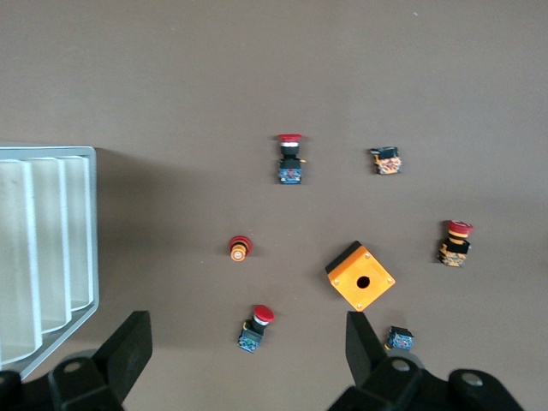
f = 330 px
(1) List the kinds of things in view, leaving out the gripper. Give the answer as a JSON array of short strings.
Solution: ["pale ribbed tray", "orange block with a black hole", "small parts with red caps", "small dark parts without red caps"]
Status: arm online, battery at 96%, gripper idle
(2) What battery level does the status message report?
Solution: 96%
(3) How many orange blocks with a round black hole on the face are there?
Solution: Just one
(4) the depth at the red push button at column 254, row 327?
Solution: I'd say 22.7 inches.
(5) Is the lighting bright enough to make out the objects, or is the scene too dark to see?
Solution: Bright enough
